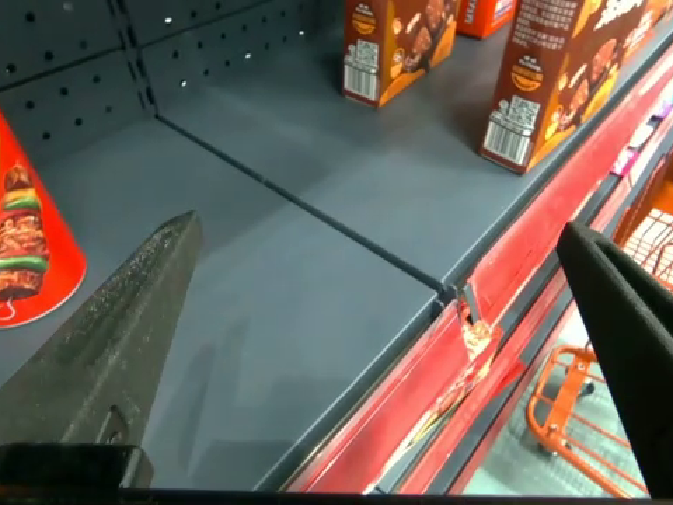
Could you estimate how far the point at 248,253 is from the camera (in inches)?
10.99

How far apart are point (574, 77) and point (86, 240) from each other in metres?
0.348

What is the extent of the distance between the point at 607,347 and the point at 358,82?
34.1 centimetres

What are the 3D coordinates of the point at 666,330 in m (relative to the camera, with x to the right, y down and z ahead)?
(0.065, 0.015, 0.087)

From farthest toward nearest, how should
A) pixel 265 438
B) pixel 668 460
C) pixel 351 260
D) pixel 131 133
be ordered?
pixel 131 133 > pixel 351 260 > pixel 265 438 > pixel 668 460

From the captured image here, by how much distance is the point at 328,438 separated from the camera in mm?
208

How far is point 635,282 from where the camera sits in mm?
99

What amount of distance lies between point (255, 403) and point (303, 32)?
15.15 inches

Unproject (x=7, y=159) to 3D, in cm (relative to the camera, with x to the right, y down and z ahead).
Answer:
(-14.8, -4.2, 20.7)

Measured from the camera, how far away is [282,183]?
1.063 ft

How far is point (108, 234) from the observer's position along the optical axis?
29.1 centimetres

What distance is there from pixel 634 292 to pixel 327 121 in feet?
1.032

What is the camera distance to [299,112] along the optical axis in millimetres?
387

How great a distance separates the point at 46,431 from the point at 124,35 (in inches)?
13.59

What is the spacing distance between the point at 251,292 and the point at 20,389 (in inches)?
7.34

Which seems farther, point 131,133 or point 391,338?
point 131,133

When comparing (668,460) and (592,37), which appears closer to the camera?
(668,460)

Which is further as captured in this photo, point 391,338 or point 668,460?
point 391,338

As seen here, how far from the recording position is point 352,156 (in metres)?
0.351

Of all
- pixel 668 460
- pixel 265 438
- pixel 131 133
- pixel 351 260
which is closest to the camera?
pixel 668 460

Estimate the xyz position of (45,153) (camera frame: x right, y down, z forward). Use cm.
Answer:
(-20.8, -7.1, 33.0)

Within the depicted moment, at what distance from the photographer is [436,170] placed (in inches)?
13.64

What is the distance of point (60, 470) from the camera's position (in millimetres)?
63
